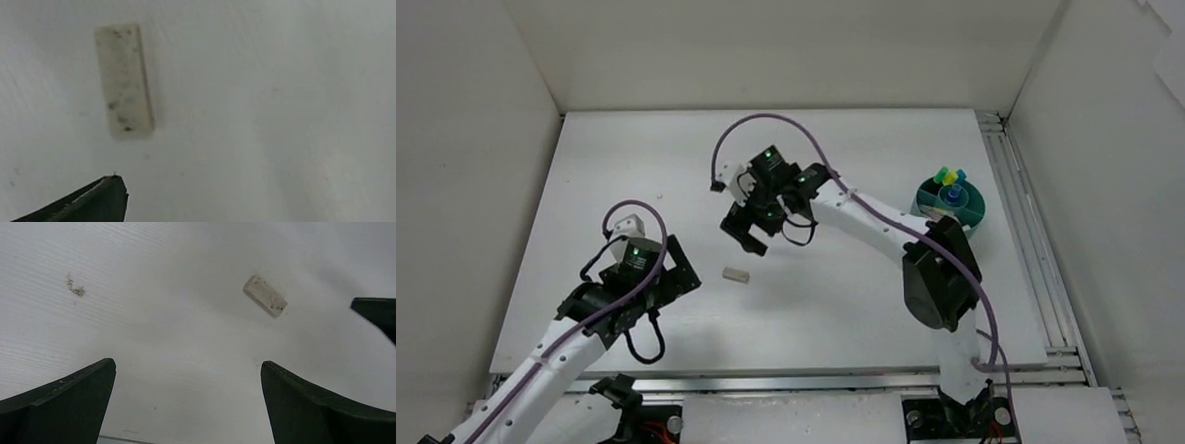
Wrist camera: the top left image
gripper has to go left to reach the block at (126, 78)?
yep
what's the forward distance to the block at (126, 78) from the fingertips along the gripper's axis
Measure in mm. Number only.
82
